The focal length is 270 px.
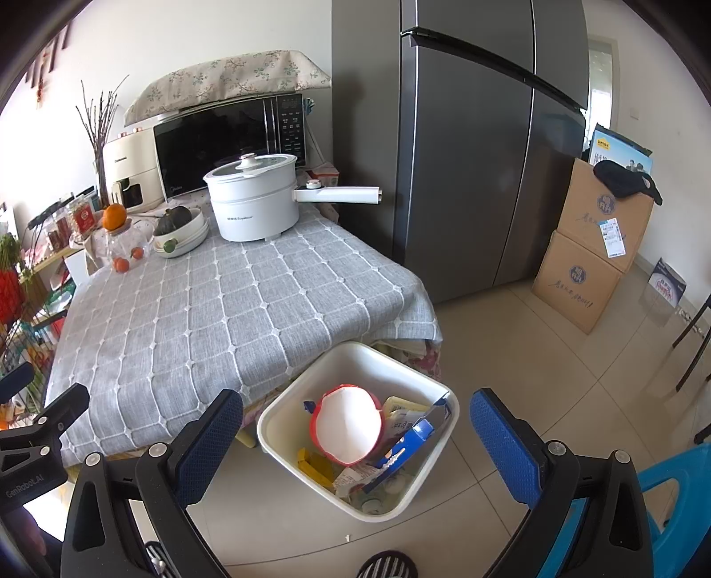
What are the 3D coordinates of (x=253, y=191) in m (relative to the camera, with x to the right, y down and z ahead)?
(-0.222, -0.261, 0.519)

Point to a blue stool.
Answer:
(670,488)

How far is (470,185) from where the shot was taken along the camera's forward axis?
621mm

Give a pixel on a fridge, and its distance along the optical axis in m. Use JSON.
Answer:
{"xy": [467, 147], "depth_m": 0.545}

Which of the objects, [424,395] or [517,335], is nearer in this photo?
[424,395]

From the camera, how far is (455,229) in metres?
0.69

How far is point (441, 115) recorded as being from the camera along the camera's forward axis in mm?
472

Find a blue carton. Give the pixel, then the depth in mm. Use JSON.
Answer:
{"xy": [408, 443], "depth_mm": 302}

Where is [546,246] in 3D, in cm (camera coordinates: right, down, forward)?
(80.6, -28.0, 94.2)

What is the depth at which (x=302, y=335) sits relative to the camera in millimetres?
388

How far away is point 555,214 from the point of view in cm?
83.5

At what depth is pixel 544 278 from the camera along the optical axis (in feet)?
3.00

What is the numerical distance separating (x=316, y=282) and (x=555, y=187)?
0.95 metres

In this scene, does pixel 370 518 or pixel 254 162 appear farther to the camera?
pixel 254 162

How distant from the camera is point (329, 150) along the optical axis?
988 mm

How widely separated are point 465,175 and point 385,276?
1.238 ft

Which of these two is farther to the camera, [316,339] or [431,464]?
[316,339]

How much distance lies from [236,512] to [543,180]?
1285 mm

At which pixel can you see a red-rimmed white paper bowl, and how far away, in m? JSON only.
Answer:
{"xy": [349, 427], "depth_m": 0.365}

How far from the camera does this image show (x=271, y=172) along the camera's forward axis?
514 millimetres

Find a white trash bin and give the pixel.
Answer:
[284,448]

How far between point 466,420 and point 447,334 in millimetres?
293
